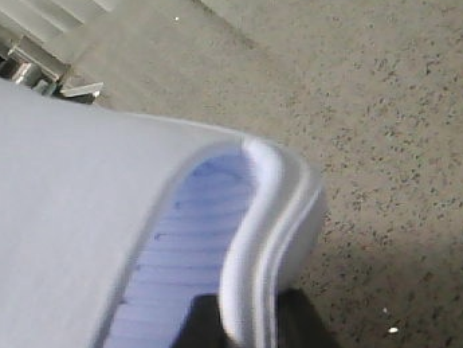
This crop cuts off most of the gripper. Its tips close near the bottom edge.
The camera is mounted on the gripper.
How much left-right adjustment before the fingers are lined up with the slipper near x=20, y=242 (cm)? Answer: left 4.5
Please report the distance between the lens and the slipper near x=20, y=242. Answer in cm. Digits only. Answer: 12.9
